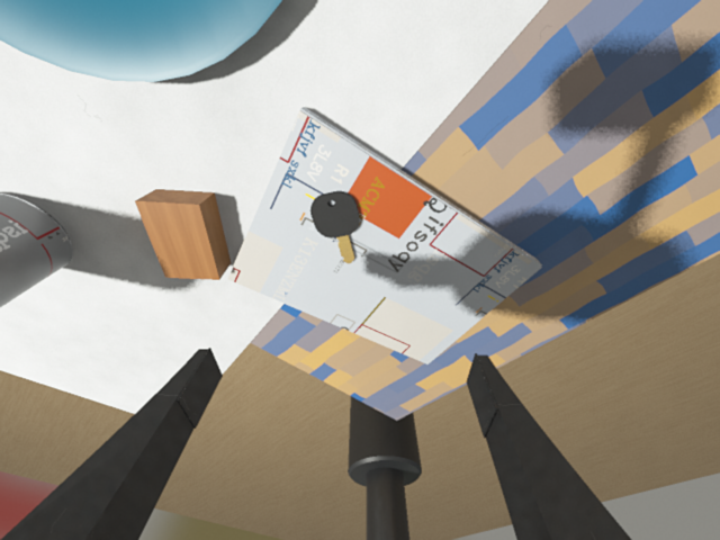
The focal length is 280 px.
> How far is the block displaced sideways from the gripper fingers? I need it in inches.
left by 3.7
> 8 in forward along the gripper axis — would that still leave it short of the book? True or false?
False.
> The book right of the gripper? True or false?
True.
> Can you confirm the jaws are lined up with the surface at (277, 212) to within 0.8 in? True or false?
False.
> Please find the distance between the surface at (190, 45) and the gripper's fingertips. I need it in inches. Just the number.
5.6
